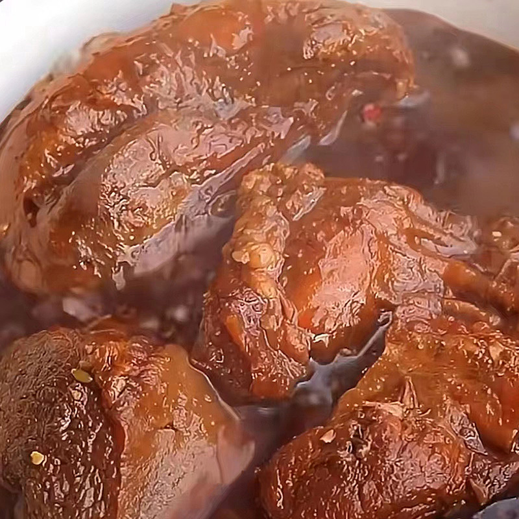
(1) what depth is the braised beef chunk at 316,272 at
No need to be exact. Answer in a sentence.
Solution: From the lens, the braised beef chunk at 316,272 is about 36 centimeters away.
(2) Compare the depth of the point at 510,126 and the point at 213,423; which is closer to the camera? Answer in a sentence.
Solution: In the depth comparison of the point at 510,126 and the point at 213,423, the closer one is the point at 213,423.
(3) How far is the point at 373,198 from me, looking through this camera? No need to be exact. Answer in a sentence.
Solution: Measured from the camera, the point at 373,198 is 37 centimeters away.
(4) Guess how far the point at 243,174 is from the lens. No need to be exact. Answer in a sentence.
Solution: The point at 243,174 has a depth from the camera of 39 centimeters.
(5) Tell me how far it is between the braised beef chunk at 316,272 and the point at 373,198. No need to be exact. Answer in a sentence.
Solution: The braised beef chunk at 316,272 and the point at 373,198 are 3 centimeters apart.
